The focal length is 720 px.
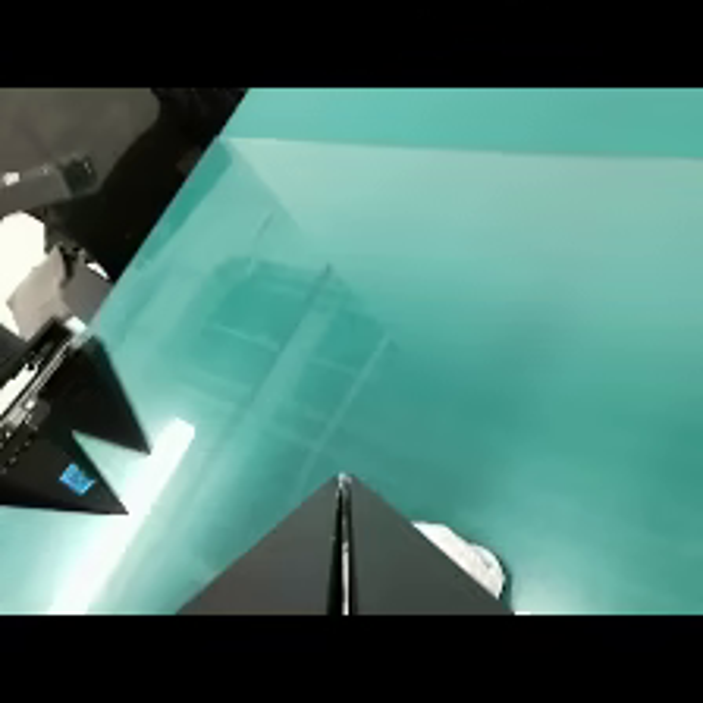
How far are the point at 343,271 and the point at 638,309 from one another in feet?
0.977

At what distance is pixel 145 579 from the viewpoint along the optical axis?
686mm

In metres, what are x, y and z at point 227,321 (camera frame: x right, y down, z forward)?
(-0.087, -0.078, 0.812)

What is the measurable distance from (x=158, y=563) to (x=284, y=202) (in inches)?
17.62

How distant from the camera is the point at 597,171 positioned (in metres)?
0.661

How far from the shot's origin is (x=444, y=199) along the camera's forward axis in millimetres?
739

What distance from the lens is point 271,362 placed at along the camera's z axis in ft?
2.446

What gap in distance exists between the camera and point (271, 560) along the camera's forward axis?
4.77 inches

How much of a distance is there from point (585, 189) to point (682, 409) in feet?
0.792

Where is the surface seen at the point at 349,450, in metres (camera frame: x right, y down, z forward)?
(0.040, 0.053, 0.642)

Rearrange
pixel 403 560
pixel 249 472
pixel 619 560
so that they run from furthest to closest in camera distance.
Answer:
1. pixel 249 472
2. pixel 619 560
3. pixel 403 560

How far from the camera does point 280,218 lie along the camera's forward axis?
2.817ft

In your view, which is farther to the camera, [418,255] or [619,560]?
[418,255]

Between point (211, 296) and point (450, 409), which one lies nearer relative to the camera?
point (450, 409)

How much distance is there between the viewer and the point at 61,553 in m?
0.760

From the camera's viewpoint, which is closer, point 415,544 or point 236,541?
point 415,544

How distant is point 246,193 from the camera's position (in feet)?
3.016

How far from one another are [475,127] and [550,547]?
0.470 meters

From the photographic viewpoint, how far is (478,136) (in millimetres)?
761

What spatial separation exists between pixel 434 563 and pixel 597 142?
2.179 ft

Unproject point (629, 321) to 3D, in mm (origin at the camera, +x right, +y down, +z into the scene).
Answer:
(257, -55, 571)

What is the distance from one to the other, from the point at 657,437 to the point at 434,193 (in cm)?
35.6

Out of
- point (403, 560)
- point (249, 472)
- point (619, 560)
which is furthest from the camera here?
point (249, 472)
